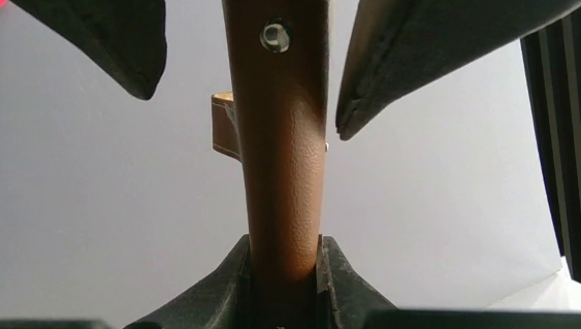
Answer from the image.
From the camera's point of view, is point (118, 281) more than 1400 millimeters away?
(A) No
(B) Yes
A
From the camera's point of view, is point (432, 98) more than 2000 millimeters away?
(A) Yes
(B) No
B
From the camera's point of view, is point (457, 36) more than 31 millimeters away?
(A) Yes
(B) No
A
From the camera's point of view, is point (301, 203) more than 59 millimeters away?
(A) No
(B) Yes
B
